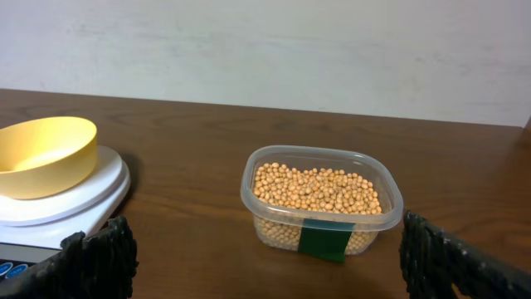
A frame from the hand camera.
**Comparing the green tape strip with the pale-yellow bowl located at (48, 152), which one lies closer to the fingertips of the gripper?
(a) the green tape strip
(b) the pale-yellow bowl**
(a)

**I'm trying to figure out the layout here. Is the green tape strip on the left or the right of the white scale located at (41, 220) in the photo?
(a) left
(b) right**
(b)

**Which is it in the photo: is the white scale located at (41, 220) up or down from the pale-yellow bowl located at (48, 152)?
(a) up
(b) down**
(b)

**With a forward move of 2.3 inches, do the fingertips end up short of where they'd be level with the white scale located at (41, 220)?
(a) Yes
(b) No**
(a)

